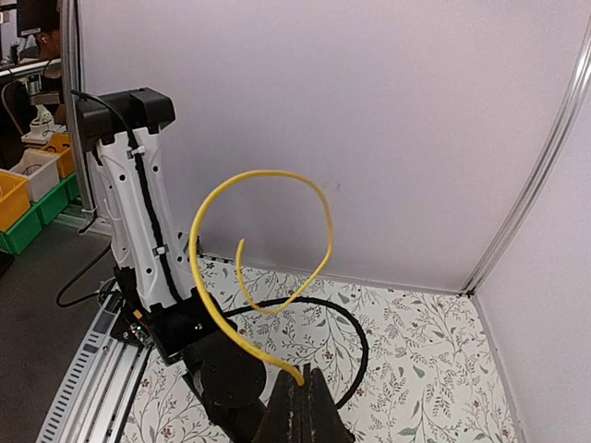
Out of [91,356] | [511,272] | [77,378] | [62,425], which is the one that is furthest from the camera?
[511,272]

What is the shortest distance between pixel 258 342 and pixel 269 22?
56.2 centimetres

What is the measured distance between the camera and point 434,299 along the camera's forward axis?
0.696 m

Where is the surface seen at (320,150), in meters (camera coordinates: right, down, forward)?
(0.046, -0.131, 0.595)

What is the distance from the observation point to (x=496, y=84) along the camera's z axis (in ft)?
1.564

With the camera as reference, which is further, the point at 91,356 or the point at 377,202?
the point at 377,202

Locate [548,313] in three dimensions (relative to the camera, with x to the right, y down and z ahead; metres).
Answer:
(0.506, 0.189, 0.471)

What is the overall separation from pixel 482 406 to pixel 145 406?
611 mm

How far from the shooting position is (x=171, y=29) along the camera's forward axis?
0.467m

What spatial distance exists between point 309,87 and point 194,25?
0.783 ft

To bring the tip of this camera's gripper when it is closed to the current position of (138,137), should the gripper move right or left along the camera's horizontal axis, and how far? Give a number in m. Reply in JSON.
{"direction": "left", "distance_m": 0.146}

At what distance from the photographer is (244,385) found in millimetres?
234

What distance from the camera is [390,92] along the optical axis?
0.516m

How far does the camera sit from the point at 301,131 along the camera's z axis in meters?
0.574

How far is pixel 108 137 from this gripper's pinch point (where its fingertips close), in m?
0.257

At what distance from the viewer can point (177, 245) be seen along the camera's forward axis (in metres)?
0.293

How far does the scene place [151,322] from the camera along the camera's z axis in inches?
11.11

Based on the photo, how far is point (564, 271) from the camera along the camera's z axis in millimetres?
454

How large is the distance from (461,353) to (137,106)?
71.5 cm

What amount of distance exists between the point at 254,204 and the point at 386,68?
0.385 metres

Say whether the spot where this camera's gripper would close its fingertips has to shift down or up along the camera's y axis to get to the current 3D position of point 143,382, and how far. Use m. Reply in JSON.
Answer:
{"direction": "down", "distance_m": 0.214}

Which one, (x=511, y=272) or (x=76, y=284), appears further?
(x=511, y=272)

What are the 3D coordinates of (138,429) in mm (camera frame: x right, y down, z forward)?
(-238, 317, 360)

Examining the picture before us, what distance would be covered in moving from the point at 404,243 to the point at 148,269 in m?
0.584

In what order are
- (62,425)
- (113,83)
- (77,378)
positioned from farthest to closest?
1. (113,83)
2. (77,378)
3. (62,425)

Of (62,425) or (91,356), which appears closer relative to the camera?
(62,425)

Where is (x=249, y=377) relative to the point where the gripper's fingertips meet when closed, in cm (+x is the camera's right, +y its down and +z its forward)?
(-4.1, 8.0, 14.7)
